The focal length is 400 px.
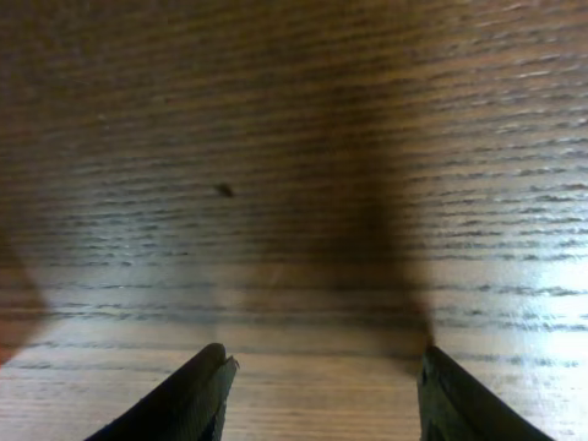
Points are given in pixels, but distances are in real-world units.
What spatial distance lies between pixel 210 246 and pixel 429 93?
58 millimetres

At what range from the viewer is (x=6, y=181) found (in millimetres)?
100

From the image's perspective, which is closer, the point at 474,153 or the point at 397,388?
the point at 474,153

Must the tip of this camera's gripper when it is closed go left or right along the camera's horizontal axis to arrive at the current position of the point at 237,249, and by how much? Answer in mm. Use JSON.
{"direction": "left", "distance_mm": 19}

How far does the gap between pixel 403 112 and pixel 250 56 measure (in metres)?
0.030

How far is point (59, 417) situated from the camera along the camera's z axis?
0.139 meters

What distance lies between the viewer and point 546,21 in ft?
0.200

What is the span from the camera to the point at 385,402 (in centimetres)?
10.4

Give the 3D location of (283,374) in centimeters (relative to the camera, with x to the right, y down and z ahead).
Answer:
(-0.3, 4.1, 10.8)

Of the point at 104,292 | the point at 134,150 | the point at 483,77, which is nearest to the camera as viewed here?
the point at 483,77

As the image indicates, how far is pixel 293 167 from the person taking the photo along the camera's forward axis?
0.268 ft

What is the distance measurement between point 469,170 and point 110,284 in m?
0.092

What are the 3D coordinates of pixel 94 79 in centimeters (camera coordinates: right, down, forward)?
(-4.0, -2.9, 8.3)

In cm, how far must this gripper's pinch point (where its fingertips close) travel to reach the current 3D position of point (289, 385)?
1.9

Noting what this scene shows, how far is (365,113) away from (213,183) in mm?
36

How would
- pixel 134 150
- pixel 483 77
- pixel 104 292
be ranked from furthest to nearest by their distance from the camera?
pixel 104 292 → pixel 134 150 → pixel 483 77

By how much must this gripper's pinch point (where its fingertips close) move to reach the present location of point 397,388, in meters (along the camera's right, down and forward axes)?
(0.020, 0.009, 0.006)

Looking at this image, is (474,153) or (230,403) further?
(230,403)

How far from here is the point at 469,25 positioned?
64 mm

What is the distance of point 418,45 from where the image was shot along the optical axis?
0.067 meters

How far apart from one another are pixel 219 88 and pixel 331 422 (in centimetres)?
9.3

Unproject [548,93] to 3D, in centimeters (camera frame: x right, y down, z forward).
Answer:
(4.4, -2.2, 6.5)

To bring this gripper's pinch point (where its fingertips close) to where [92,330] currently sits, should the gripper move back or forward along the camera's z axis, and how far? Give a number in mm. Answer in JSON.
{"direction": "forward", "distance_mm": 22}

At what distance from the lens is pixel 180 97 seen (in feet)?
0.265

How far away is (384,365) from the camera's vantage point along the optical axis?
0.099 m

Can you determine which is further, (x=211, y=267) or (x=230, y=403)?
(x=230, y=403)
